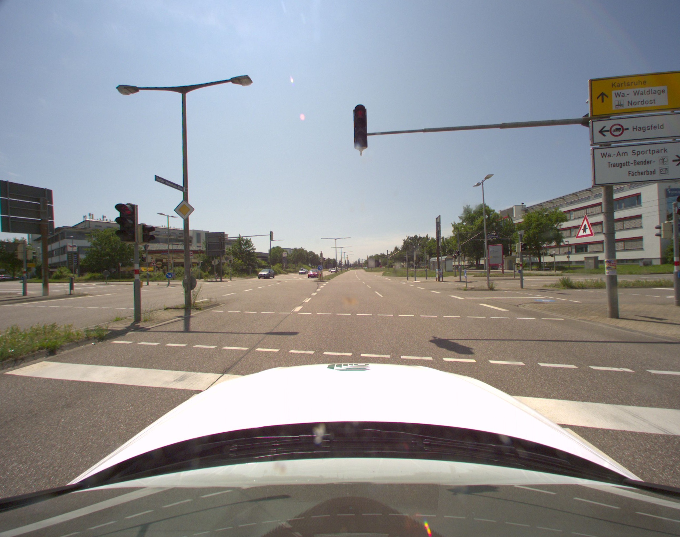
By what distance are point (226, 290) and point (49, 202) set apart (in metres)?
12.1

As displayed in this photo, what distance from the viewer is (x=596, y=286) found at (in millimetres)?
15135

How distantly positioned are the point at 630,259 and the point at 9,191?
67846 millimetres

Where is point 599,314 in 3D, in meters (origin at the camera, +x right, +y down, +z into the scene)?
(7.64, 1.40, 7.64)

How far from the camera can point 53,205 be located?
1659 centimetres

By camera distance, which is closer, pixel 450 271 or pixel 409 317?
pixel 409 317

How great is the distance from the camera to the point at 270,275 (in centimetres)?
4090

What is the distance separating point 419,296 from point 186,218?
11.1 metres

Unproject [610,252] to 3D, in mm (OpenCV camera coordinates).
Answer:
(43346, -2292, 41577)

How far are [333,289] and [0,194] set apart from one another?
65.8 ft

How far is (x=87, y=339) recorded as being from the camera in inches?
216

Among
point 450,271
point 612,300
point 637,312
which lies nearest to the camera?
point 637,312

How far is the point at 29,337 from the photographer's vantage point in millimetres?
4988

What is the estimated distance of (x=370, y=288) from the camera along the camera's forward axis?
19.2m

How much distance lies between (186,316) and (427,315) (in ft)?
26.0

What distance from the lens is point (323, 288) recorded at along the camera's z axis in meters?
20.1

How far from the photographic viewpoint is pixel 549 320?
7.14 meters

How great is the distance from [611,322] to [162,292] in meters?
22.7

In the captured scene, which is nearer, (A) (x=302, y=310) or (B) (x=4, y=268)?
(A) (x=302, y=310)

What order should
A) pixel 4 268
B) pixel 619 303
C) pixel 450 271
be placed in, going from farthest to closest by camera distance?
pixel 4 268, pixel 450 271, pixel 619 303

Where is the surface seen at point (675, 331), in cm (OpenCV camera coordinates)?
(737, 141, 568)

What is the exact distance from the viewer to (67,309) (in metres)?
10.2

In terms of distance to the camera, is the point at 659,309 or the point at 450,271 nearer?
the point at 659,309
